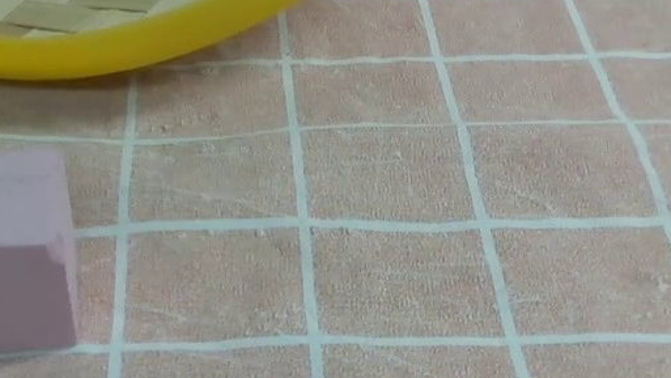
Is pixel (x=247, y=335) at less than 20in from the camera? Yes.
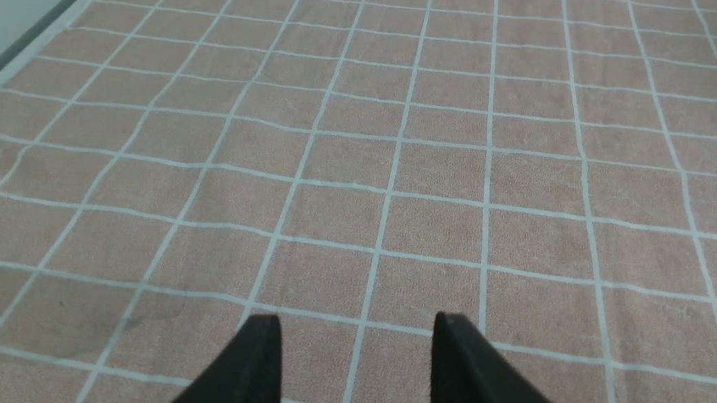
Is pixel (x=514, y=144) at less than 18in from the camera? Yes.
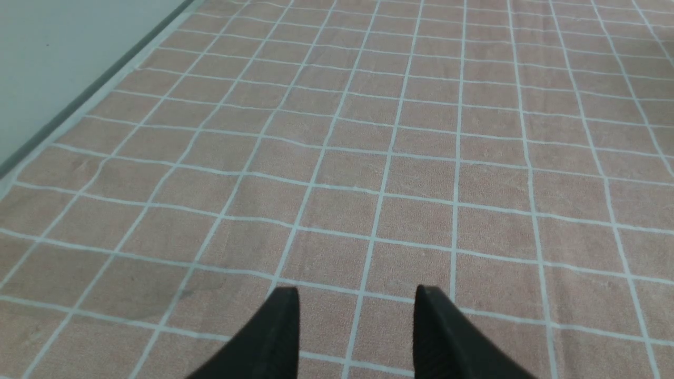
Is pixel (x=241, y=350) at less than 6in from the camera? Yes.
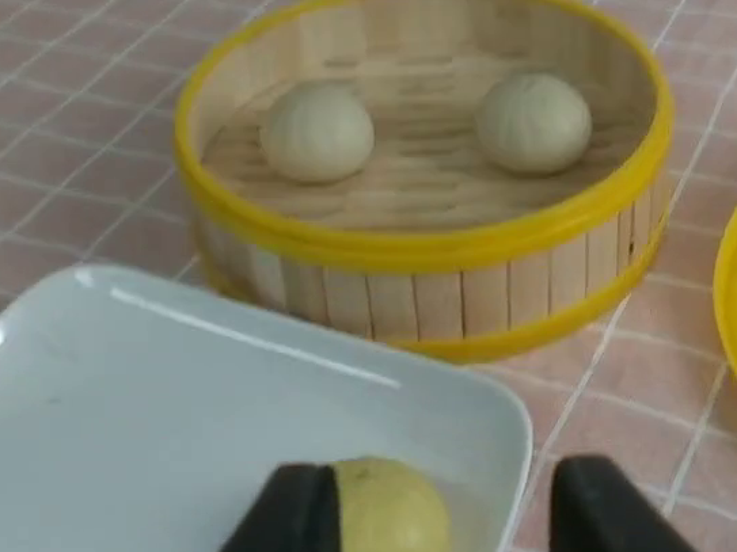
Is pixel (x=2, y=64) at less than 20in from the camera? No.
